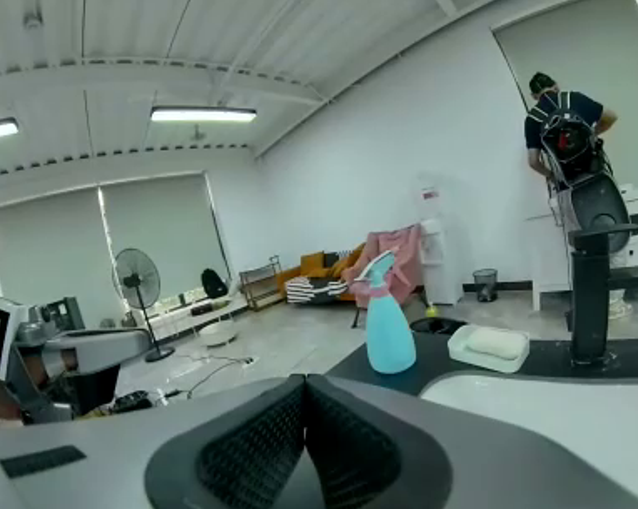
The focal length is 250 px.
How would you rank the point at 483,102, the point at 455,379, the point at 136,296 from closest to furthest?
the point at 455,379, the point at 483,102, the point at 136,296

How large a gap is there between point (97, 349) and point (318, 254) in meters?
3.762

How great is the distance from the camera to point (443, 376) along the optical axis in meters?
0.370

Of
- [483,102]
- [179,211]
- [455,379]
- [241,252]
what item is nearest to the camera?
[455,379]

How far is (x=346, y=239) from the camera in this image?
361.9 centimetres

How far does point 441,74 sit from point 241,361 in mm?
3592

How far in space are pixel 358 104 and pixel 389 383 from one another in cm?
335.9

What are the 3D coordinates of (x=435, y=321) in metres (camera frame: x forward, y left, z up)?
(1.800, -0.885, -0.507)

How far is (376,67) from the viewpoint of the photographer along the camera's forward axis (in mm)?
2617

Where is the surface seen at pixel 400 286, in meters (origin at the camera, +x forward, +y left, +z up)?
(2.091, -0.691, -0.270)

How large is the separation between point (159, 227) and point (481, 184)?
4353 millimetres

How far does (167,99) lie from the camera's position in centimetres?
234.4

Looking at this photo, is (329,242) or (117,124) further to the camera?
(329,242)

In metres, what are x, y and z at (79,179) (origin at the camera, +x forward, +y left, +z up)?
(2.666, 3.434, 1.090)

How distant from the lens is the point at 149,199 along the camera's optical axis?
11.321 ft

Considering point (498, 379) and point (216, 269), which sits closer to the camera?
point (498, 379)

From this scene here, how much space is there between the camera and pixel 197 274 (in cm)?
394.7

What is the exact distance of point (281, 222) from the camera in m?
4.565

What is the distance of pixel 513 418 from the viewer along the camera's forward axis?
248 mm

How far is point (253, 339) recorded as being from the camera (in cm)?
281.2

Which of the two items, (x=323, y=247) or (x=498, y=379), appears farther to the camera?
(x=323, y=247)

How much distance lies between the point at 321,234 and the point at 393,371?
358.1cm

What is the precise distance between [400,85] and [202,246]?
3.739 meters
